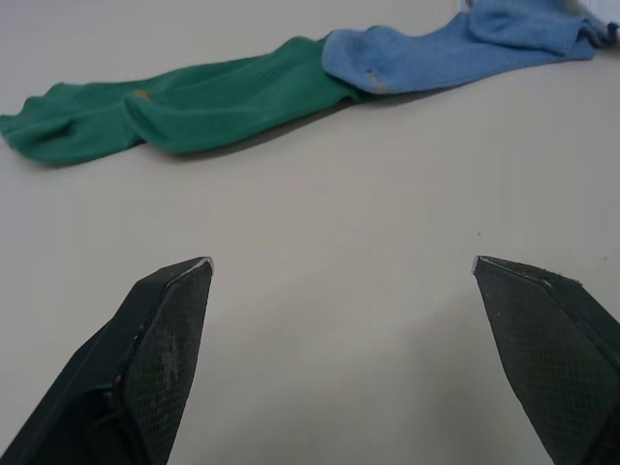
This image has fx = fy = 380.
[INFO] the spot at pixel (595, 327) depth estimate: 6 centimeters
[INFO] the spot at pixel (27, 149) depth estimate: 22 centimeters
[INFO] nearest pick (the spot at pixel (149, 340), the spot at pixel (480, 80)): The spot at pixel (149, 340)
